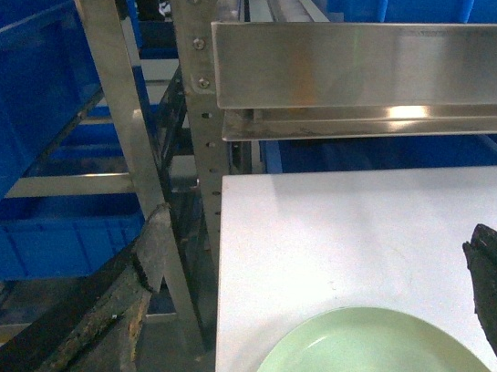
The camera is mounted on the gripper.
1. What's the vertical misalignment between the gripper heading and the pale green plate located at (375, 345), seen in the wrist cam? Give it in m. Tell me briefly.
Roughly 0.185 metres down.
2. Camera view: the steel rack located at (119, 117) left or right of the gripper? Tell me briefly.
Left, no doubt.
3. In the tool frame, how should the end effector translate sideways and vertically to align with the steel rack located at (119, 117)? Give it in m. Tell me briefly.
It's 0.195 metres left and 0.103 metres down.
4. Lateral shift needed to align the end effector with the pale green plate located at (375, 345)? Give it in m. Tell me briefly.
Probably 0.060 metres right.
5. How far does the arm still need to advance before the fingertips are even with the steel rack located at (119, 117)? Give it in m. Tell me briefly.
0.315 metres in the pointing direction.
